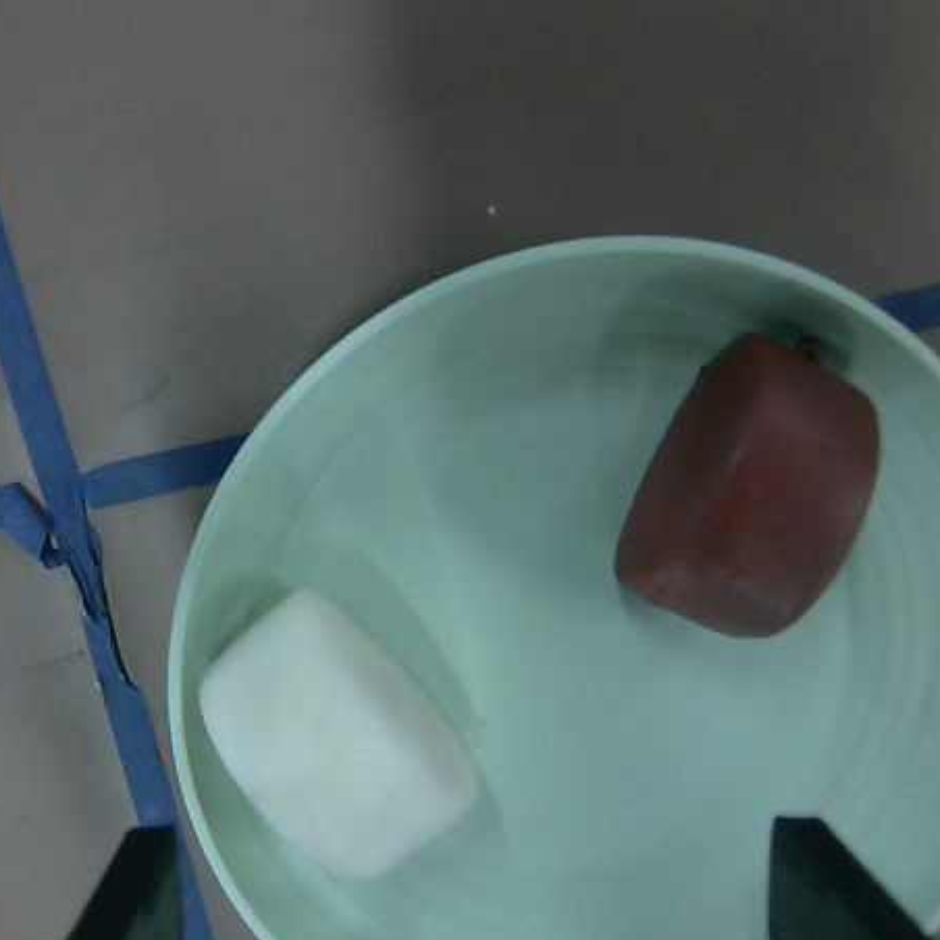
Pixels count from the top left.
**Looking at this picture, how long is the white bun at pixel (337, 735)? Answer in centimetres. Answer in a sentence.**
At full length, the white bun at pixel (337, 735) measures close to 6.3cm.

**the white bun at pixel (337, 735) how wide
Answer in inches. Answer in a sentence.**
A grasp on the white bun at pixel (337, 735) requires a jaw opening of about 1.7in.

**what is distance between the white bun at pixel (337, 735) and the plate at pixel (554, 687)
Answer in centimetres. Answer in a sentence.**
A straight line from the white bun at pixel (337, 735) to the plate at pixel (554, 687) would be 5.5cm long.

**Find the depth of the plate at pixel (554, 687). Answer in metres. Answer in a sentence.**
The plate at pixel (554, 687) has a depth from the camera of 0.228m.

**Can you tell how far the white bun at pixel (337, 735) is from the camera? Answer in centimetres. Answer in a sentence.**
The z-distance from the camera to the white bun at pixel (337, 735) is 20.4cm.

